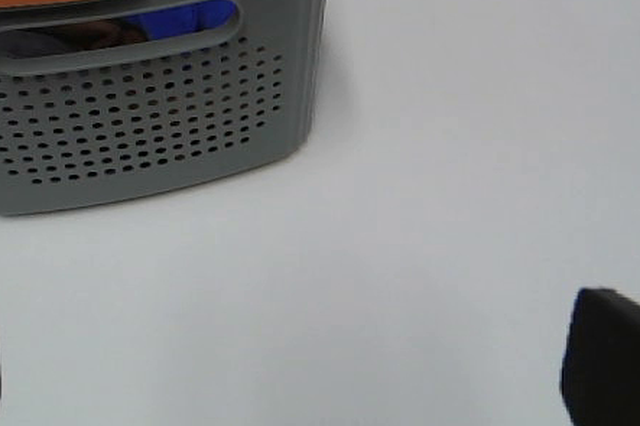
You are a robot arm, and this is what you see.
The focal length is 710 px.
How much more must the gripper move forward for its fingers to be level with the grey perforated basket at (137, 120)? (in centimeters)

It's 27 centimeters.

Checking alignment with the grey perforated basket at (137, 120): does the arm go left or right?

The answer is left.

